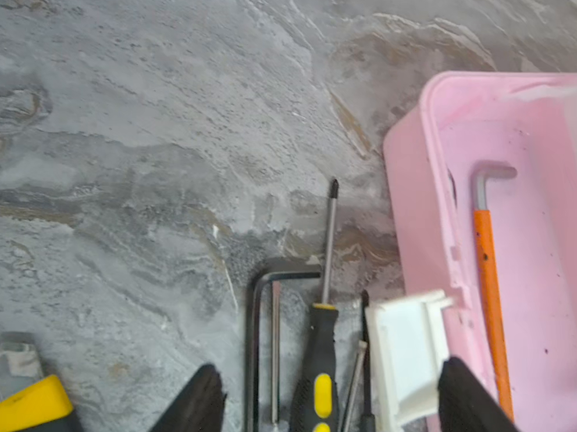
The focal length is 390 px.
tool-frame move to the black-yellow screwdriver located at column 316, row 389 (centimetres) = left: 0.6, down: 11.3, forward: 7.7
